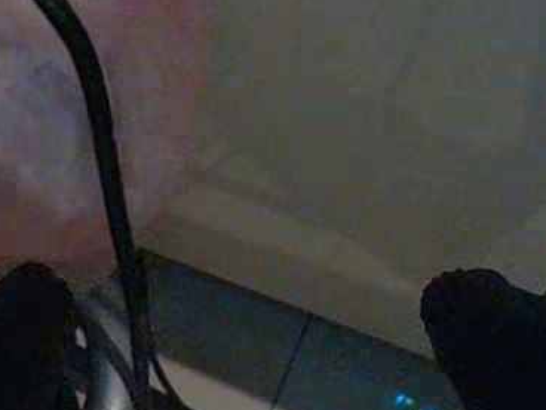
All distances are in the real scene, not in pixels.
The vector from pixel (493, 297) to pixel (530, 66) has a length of eight inches.
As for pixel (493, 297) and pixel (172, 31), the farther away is pixel (172, 31).
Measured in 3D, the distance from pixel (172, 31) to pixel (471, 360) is five inches.
